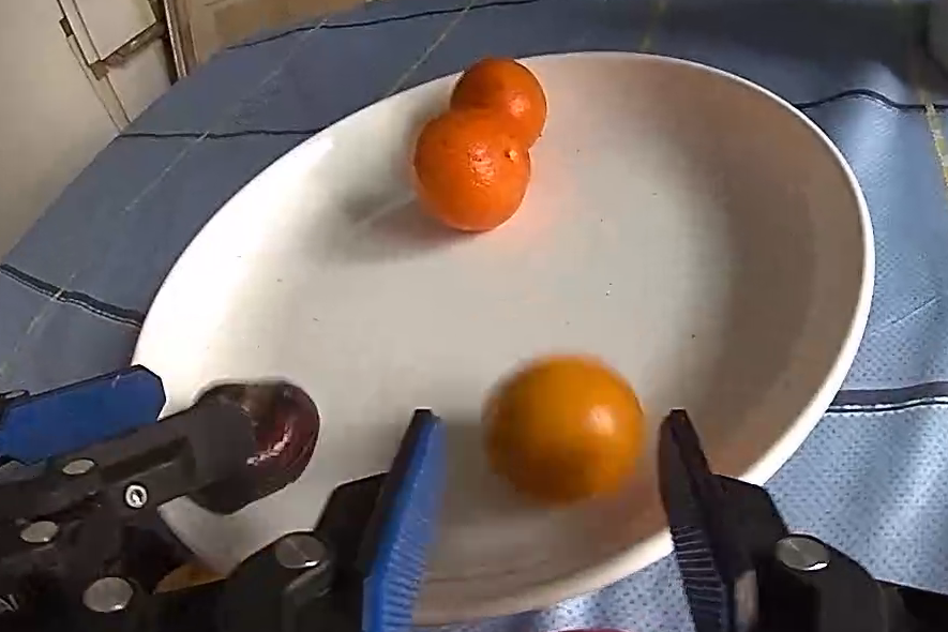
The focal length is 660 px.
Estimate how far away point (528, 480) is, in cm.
15.0
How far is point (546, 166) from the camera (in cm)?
28.2
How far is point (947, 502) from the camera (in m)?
0.143
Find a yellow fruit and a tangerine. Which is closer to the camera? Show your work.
Yellow fruit: at (563, 429), depth: about 14.6 cm
Tangerine: at (469, 158), depth: about 23.8 cm
Comparison: 14.6 < 23.8
Answer: yellow fruit
